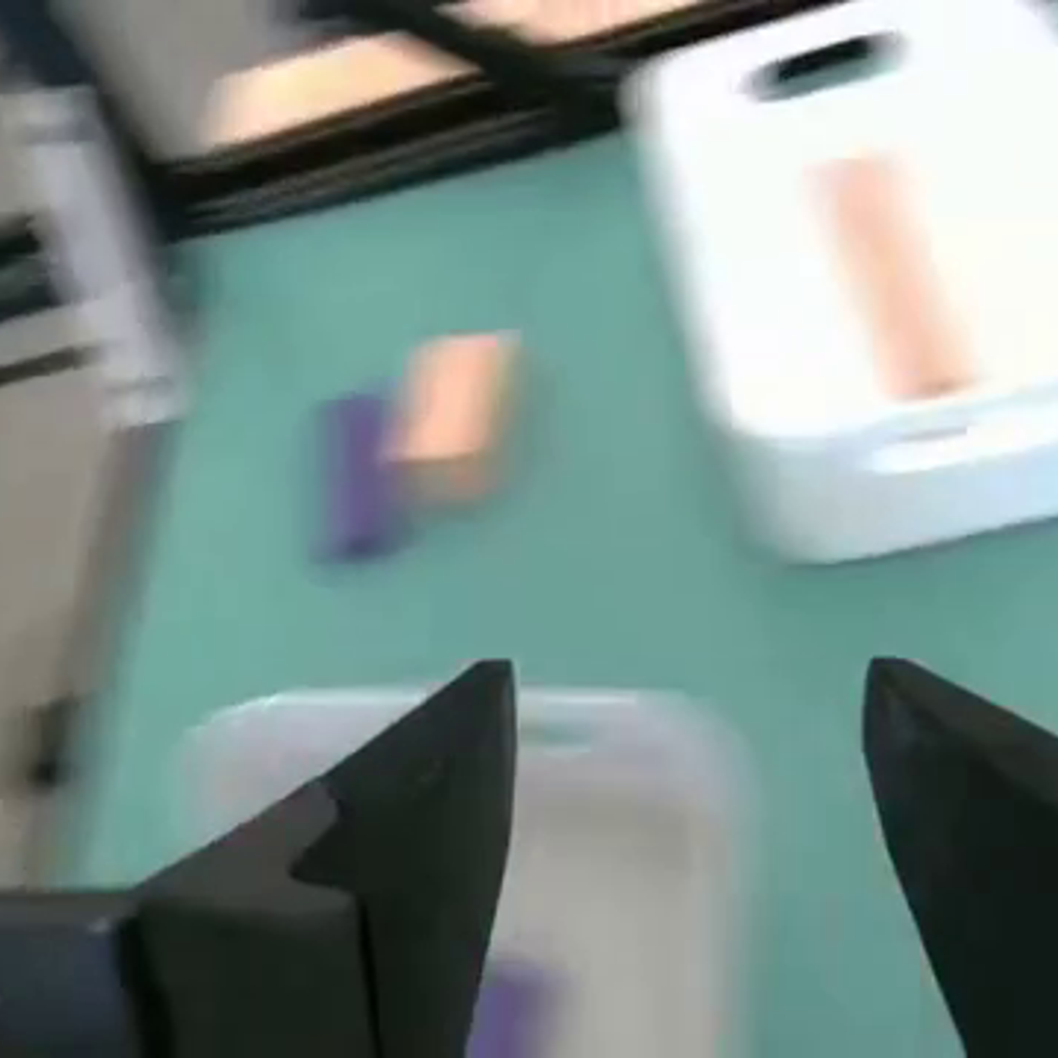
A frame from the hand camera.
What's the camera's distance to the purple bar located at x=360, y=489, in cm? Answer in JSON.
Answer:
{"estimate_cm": 36.0}
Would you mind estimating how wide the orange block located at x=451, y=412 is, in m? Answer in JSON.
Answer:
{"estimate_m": 0.040}
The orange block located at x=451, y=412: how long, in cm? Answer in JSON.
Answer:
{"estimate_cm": 6.6}
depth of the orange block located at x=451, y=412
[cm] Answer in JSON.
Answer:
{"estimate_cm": 35.0}
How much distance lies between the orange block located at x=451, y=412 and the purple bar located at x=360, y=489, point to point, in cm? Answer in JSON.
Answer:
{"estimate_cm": 4.6}
